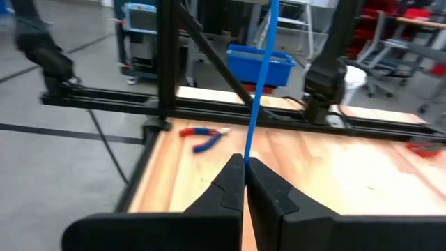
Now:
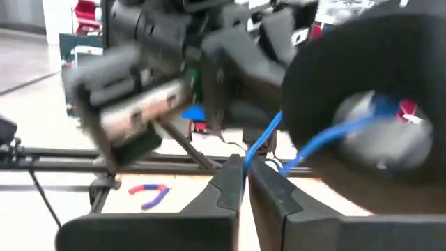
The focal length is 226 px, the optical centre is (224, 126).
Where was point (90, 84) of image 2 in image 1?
out of view
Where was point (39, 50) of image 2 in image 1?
[94, 13]
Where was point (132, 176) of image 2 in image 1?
[182, 120]
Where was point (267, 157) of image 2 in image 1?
[330, 110]
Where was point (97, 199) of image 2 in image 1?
[150, 139]
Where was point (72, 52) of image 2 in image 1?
[122, 9]
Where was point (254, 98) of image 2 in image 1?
out of view
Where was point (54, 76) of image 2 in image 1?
[109, 38]
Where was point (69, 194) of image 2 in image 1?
[123, 144]
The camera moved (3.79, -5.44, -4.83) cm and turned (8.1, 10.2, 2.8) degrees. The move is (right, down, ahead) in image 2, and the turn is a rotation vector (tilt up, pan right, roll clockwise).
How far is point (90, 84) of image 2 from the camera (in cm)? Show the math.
In image 1: out of view, so can't triangulate
Depth ≈ 9.1 cm
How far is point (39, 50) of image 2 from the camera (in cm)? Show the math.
In image 1: (94, 13)
Lens distortion: small
Without the rotation = (94, 13) rotated by (-8.1, -10.2, -2.8) degrees = (39, 47)
Disparity in y = 47 - 50 = -3 px, too small to triangulate
Depth ≈ 452.2 cm
